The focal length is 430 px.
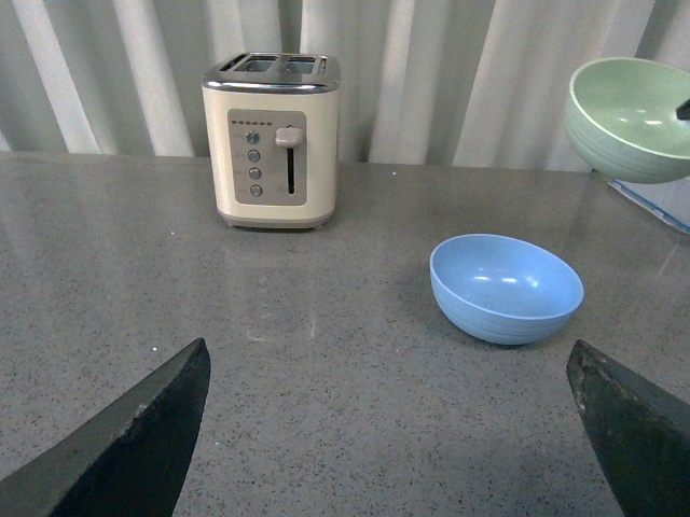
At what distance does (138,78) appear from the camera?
70.2 centimetres

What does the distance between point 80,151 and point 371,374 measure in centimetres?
71.3

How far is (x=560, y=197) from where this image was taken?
68.6 centimetres

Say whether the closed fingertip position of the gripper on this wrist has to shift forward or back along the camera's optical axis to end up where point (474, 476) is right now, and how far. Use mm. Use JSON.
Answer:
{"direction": "forward", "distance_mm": 177}

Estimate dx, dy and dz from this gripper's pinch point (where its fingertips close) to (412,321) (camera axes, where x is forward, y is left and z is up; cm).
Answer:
(30.6, -5.5, -3.2)

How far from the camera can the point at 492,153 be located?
77.2cm

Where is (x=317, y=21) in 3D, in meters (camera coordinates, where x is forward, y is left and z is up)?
(0.655, 0.042, 0.374)

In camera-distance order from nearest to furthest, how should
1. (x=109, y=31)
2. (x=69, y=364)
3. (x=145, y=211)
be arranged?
1. (x=69, y=364)
2. (x=145, y=211)
3. (x=109, y=31)

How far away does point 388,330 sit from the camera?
1.300ft

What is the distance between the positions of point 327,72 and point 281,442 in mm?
405

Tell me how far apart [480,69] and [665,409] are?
71.7 cm

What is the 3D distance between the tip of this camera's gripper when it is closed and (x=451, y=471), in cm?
22.1

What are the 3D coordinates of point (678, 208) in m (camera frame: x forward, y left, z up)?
(0.589, -0.462, 0.078)

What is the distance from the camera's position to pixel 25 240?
50.8 centimetres

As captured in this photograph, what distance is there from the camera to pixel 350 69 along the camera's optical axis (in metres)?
0.711

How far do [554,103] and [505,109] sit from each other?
86 mm

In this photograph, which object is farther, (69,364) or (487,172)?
(487,172)

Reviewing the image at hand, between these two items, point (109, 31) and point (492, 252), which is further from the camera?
point (109, 31)

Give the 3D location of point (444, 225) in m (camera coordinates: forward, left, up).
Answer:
(0.581, -0.135, 0.053)

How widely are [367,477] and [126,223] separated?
44.9 centimetres

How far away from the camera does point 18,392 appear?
12.65 inches

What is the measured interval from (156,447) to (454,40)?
75.1 centimetres

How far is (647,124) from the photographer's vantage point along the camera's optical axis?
385mm

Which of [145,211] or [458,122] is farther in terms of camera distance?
[458,122]

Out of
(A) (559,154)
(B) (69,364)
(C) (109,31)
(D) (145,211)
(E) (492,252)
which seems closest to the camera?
(B) (69,364)

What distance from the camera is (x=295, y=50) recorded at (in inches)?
27.69

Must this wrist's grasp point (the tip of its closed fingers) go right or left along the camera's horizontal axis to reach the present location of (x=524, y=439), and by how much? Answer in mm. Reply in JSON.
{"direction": "right", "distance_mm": 118}
